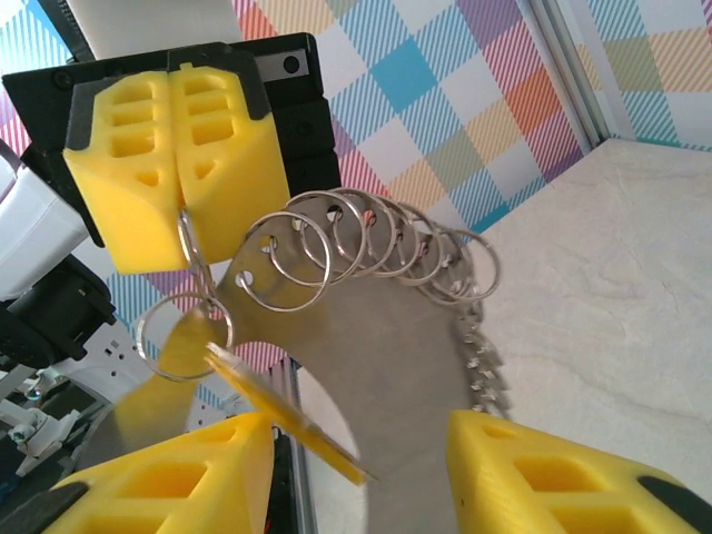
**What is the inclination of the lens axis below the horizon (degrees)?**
25

